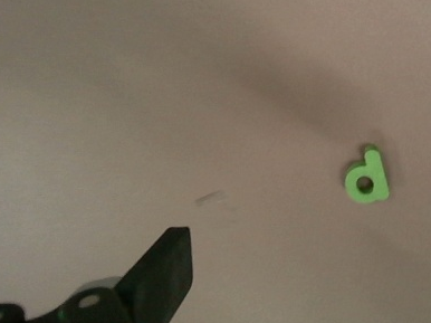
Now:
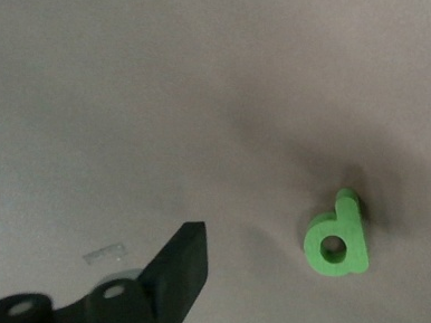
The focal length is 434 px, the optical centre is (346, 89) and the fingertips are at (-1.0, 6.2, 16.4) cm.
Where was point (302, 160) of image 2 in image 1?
[334, 124]
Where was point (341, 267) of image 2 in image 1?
[370, 196]
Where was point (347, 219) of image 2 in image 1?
[373, 164]
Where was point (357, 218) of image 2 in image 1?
[380, 163]
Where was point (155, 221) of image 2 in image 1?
[241, 172]
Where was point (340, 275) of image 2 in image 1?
[370, 202]
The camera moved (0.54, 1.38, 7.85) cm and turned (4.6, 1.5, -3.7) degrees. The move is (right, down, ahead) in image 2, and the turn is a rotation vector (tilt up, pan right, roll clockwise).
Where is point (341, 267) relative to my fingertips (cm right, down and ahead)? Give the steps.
In image 1: (370, 196)
Lens distortion: small
With the camera's turn undone = (370, 196) rotated by (-4.6, -1.5, 3.7) degrees = (351, 235)
Shift in y = 235 − 267 = -32 px
Pixels from centre = 235 − 89 = 146 px
Depth = (focal length × move down − pixels from centre × move ahead) / shift = (434 × 1.38 − 146 × 7.85) / (-32) = (598.92 − 1146.1) / (-32) = -547.18 / (-32) = 17.1 cm
Right of the camera = (x − centre x) × depth / focal length = (341 − 346) × 17.1 / 434 = -0.2 cm
Down from the camera = (y − centre y) × depth / focal length = (267 − 89) × 17.1 / 434 = 7.0 cm
From the fingertips = (right, down, depth) − fingertips = (-0.2, 7.0, 17.1) − (-1.0, 6.2, 16.4) = (0.8, 0.8, 0.7) cm
If I closed now, would that point be between the fingertips? maybe
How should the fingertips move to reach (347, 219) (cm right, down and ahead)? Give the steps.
In image 1: (373, 164)
Lens distortion: small
With the camera's turn undone = (373, 164) rotated by (-4.6, -1.5, 3.7) degrees = (356, 202)
Shift in y = 202 − 219 = -17 px
Pixels from centre = 202 − 89 = 113 px
Depth = (focal length × move down − pixels from centre × move ahead) / shift = (434 × 1.38 − 113 × 7.85) / (-17) = (598.92 − 887.05) / (-17) = -288.13 / (-17) = 16.9 cm
Right of the camera = (x − centre x) × depth / focal length = (347 − 346) × 16.9 / 434 = 0.0 cm
Down from the camera = (y − centre y) × depth / focal length = (219 − 89) × 16.9 / 434 = 5.1 cm
From the fingertips = (right, down, depth) − fingertips = (0.0, 5.1, 16.9) − (-1.0, 6.2, 16.4) = (1.0, -1.1, 0.5) cm
If I closed now, would that point be between the fingertips? maybe
